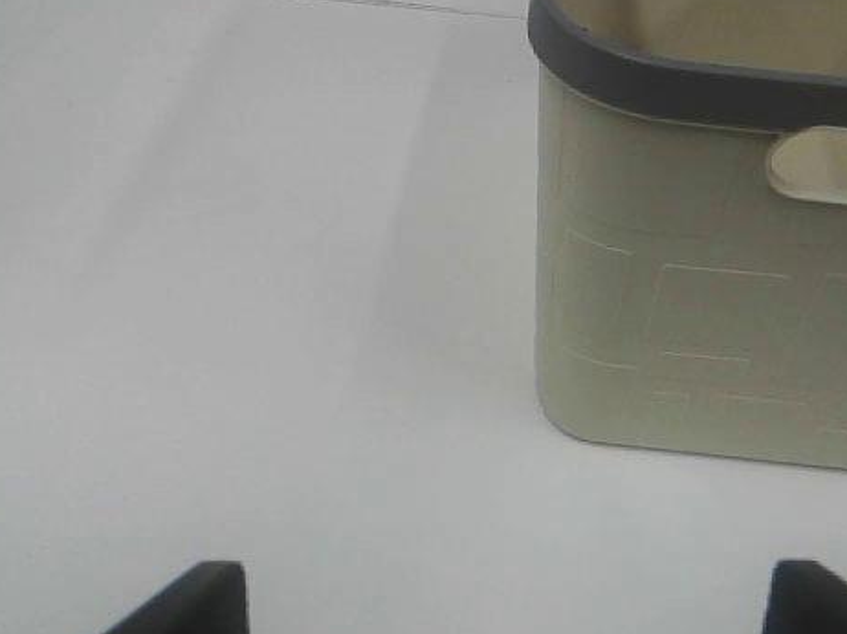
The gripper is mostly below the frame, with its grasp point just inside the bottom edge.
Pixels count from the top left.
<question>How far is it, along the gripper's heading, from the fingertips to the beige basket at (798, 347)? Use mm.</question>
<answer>230</answer>
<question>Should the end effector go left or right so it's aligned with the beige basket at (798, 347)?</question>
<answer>right</answer>
